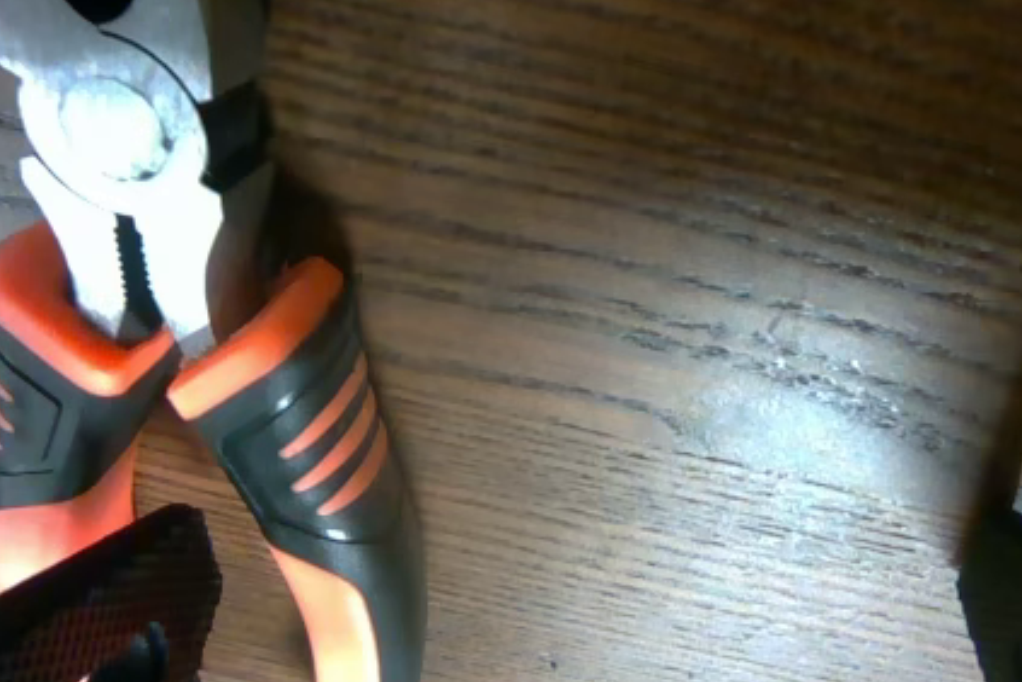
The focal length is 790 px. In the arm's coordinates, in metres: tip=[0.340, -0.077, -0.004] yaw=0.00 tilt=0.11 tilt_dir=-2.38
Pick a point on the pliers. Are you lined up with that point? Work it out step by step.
Pliers: at (136, 320)
Where the gripper would land: (590, 505)
Error right in the picture: about -0.044 m
Error up in the picture: about 0.034 m
Picture right, in the arm's axes = (cos(yaw), sin(yaw)) = (cos(0.00), sin(0.00)) = (1.000, 0.000)
Picture up, in the arm's axes = (-sin(yaw), cos(yaw)) = (0.000, 1.000)
Move = error right * picture right + error up * picture up = -0.044 * (1.000, 0.000) + 0.034 * (0.000, 1.000) = (-0.044, 0.034) m
New position = tip + move = (0.340, -0.077) + (-0.044, 0.034) = (0.296, -0.043) m
Distance to move = sqrt((-0.044)^2 + 0.034^2) = 0.056 m
Lined up (within 0.02 m)? 0.056 >= 0.02, so no
